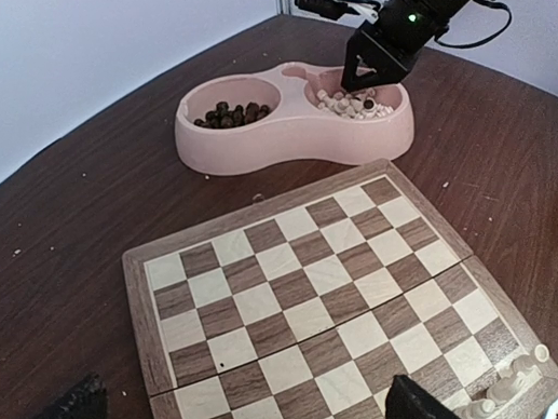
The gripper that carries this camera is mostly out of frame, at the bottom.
Question: How far does the hand have to reach forward to get level with the pink double bowl at pixel <297, 132>?
[A] 33.5 centimeters [B] 9.9 centimeters [C] 22.3 centimeters [D] 14.8 centimeters
Answer: [A] 33.5 centimeters

Question: Forward gap along the tool axis between gripper tips and the board at pixel <281, 312>?
[A] 30.4 centimeters [B] 14.9 centimeters
Answer: [B] 14.9 centimeters

Question: How far must I translate sideways so my jaws align with the pink double bowl at pixel <297, 132>?
[A] left by 5.4 centimeters [B] right by 5.4 centimeters
Answer: [B] right by 5.4 centimeters

Question: gripper to the board at pixel <281, 312>: go left or go right?
[A] left [B] right
Answer: [B] right

Question: Is the pink double bowl at pixel <297, 132> higher or lower than the gripper's aim point in the wrist camera, and by what distance?
Answer: up by 0.4 centimeters

